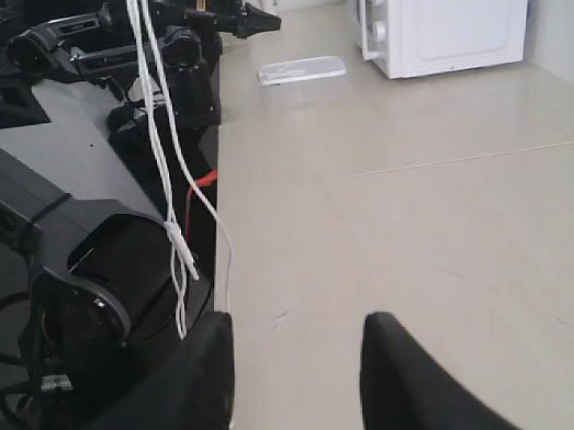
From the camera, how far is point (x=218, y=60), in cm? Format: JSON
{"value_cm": 148.4}

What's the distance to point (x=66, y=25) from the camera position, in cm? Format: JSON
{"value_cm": 102.4}

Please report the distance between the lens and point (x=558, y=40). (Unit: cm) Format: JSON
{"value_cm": 107.0}

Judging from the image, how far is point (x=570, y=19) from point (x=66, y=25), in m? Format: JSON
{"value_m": 0.951}

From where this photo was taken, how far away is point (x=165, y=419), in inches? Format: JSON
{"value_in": 3.0}

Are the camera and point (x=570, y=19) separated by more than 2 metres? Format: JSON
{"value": false}

